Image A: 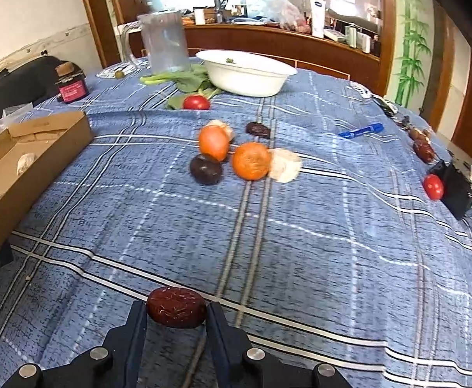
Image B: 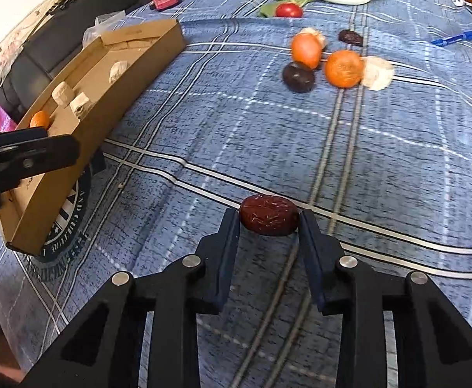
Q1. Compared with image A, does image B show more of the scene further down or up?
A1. down

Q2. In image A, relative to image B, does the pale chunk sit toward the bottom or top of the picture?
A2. bottom

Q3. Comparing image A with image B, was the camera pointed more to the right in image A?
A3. yes

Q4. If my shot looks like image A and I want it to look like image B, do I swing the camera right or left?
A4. left

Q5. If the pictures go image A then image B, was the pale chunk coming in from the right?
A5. no

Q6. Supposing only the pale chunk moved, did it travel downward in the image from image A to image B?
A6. no

